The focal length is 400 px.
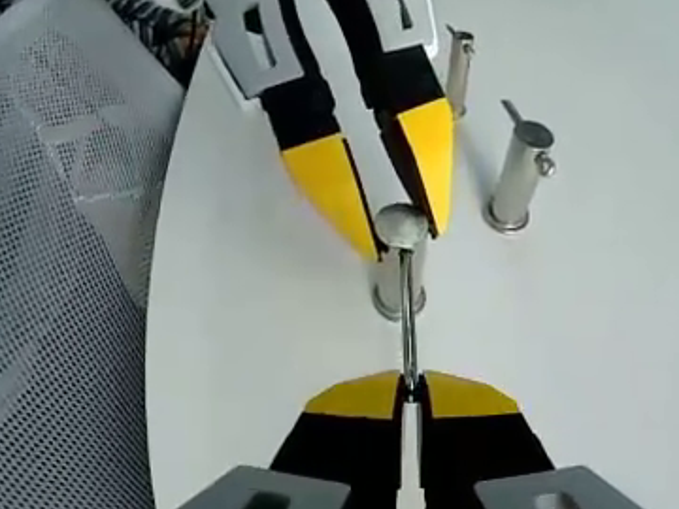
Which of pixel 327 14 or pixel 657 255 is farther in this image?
pixel 327 14

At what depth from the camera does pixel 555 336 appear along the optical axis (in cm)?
17.3

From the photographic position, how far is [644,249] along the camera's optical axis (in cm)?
18.8

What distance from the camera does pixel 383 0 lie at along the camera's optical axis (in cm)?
12.4

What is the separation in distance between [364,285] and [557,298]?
0.100 metres

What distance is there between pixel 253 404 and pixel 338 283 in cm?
7.4

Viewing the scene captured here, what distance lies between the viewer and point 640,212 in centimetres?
20.2

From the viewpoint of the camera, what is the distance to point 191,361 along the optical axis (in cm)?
18.8

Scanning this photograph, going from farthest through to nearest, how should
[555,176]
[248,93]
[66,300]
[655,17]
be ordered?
[655,17]
[555,176]
[66,300]
[248,93]

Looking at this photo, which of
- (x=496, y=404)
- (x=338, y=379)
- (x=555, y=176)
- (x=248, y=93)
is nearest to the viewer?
(x=496, y=404)

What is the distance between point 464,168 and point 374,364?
133 millimetres

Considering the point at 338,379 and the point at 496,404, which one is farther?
the point at 338,379

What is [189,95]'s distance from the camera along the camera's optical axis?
310 millimetres

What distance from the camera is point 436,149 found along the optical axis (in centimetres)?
13.3

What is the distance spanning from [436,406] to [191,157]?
9.44 inches

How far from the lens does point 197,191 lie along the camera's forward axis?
0.812 ft

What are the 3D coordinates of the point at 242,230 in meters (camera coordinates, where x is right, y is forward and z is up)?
(-0.056, 0.227, 0.013)

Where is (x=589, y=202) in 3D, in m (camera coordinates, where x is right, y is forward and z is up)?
(0.153, 0.211, 0.028)

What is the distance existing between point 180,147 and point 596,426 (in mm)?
311

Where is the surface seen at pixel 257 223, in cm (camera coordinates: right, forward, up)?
(-4.8, 22.9, 1.7)

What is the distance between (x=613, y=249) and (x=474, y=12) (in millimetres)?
304

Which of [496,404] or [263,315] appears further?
[263,315]

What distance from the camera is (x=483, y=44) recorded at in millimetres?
313
